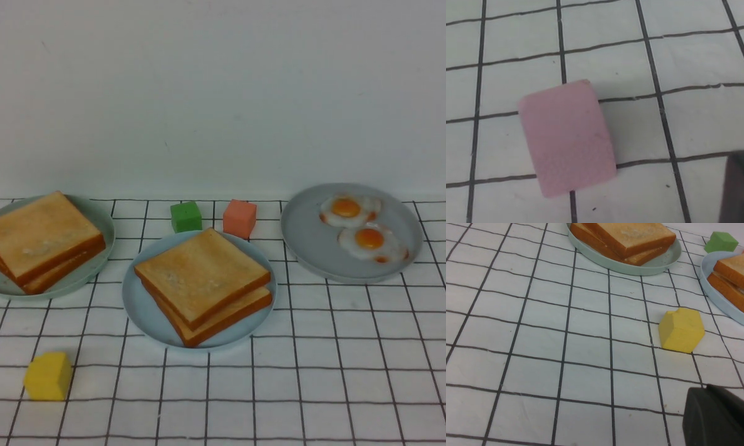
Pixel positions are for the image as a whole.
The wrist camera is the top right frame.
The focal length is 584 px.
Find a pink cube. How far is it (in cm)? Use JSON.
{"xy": [567, 137], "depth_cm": 24.9}
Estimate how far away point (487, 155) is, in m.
0.295
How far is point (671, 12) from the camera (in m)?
0.341
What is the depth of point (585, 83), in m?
0.265
